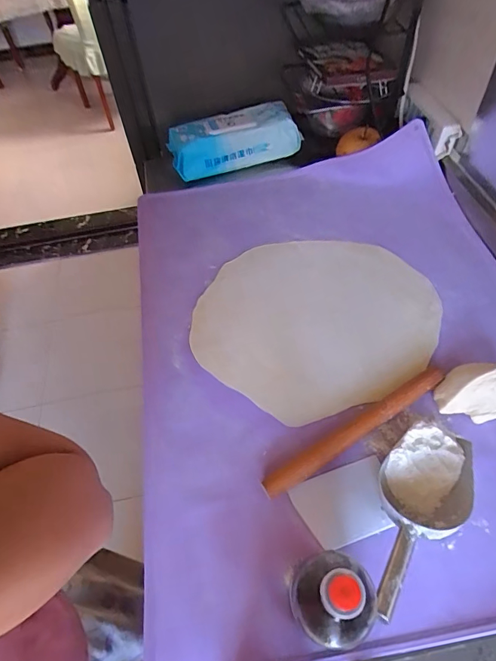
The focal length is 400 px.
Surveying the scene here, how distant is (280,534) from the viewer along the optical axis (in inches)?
17.95

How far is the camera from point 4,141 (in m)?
2.337

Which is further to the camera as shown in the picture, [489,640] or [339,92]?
[339,92]

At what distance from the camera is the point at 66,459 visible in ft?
0.824

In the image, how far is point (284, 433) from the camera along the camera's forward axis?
0.524 meters

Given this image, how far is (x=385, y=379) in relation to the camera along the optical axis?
553 millimetres

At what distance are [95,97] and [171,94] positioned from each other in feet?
4.273

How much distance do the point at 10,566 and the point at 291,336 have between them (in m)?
0.484

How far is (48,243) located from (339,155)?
53.94 inches

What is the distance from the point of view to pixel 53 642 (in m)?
0.367

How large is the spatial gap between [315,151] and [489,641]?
823 mm

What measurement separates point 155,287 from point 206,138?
0.322m

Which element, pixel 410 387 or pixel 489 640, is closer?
pixel 489 640

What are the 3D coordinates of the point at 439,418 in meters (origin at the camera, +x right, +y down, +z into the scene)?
(0.251, 0.115, 0.528)

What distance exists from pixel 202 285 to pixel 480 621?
550 millimetres

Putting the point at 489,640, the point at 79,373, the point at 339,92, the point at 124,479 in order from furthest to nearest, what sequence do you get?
the point at 79,373, the point at 124,479, the point at 339,92, the point at 489,640

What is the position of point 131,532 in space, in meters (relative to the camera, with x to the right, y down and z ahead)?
(-0.340, 0.590, 1.167)

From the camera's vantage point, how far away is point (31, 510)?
198 mm

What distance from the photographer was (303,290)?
65.4cm

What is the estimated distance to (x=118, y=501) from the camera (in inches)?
47.67

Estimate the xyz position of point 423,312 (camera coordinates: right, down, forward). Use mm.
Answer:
(271, -27, 624)

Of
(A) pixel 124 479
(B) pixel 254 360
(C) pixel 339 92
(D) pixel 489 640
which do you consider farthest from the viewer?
(A) pixel 124 479

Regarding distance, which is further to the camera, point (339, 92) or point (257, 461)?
point (339, 92)
